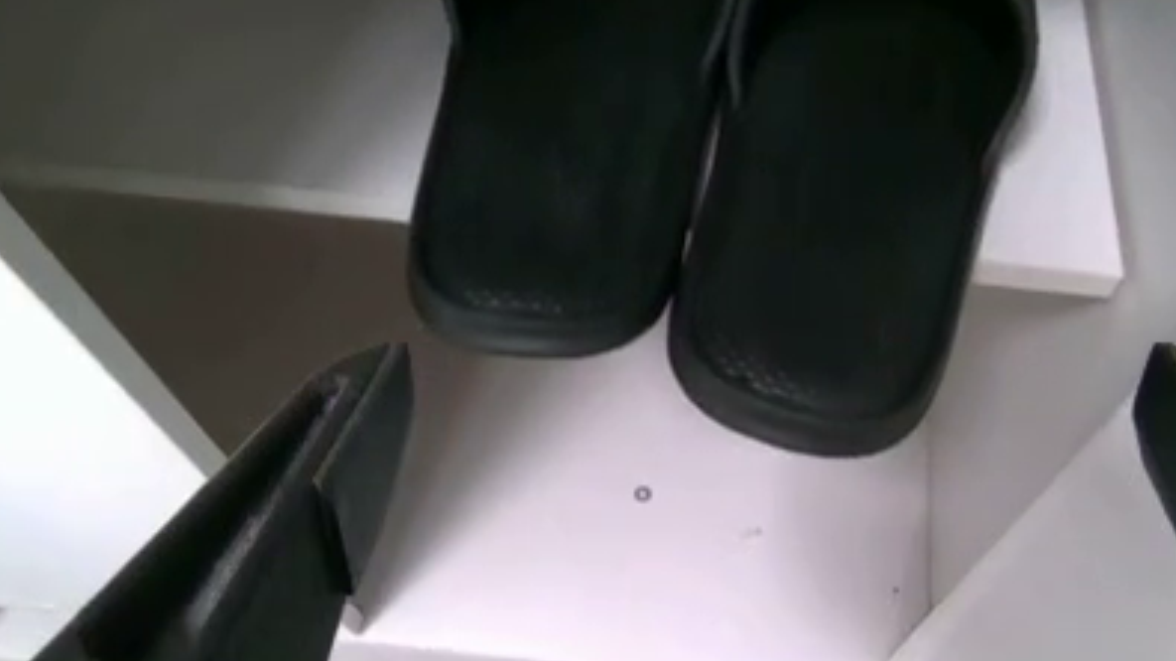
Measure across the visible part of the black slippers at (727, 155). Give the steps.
Real span ≈ 14.4 cm
Endpoints: (437, 127), (988, 181)
Apparent span = √((988 - 437)² + (181 - 127)²) = 554 px
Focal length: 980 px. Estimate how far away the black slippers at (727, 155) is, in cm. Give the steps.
Depth = focal length × real span / apparent span = 980 × 14.4 / 554 = 25.5 cm
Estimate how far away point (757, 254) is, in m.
0.244
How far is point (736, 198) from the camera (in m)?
0.247
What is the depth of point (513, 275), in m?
0.236
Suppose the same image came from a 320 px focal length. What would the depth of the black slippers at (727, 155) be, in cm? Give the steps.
Depth = focal length × real span / apparent span = 320 × 14.4 / 554 = 8.3 cm
